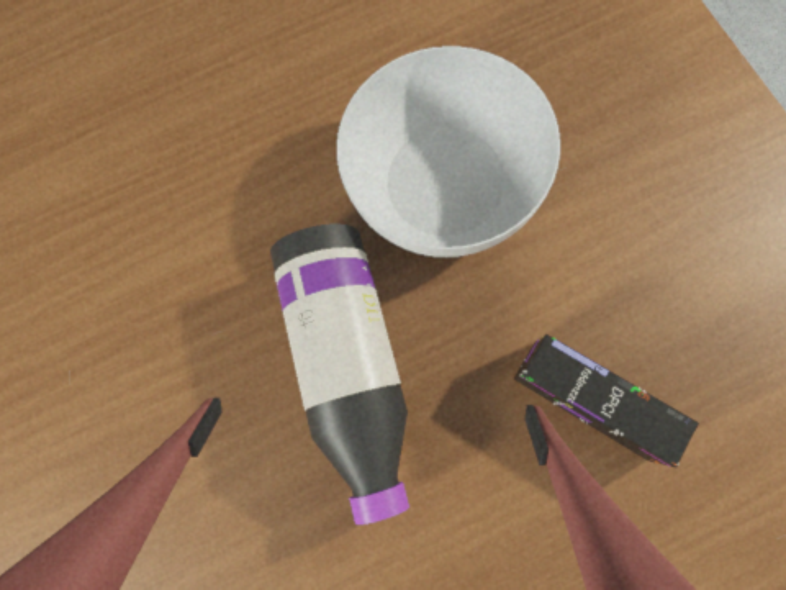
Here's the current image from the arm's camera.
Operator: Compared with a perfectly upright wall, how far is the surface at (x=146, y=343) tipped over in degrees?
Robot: 90
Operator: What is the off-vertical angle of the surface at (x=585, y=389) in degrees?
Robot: 90
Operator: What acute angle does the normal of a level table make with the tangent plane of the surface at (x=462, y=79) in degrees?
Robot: 20
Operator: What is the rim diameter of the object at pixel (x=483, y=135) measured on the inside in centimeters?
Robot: 12.6
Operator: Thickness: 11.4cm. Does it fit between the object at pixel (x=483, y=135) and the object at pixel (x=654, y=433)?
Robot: No.
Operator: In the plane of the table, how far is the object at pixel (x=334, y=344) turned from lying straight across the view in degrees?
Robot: 75
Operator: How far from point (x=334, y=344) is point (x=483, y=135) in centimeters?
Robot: 18.0
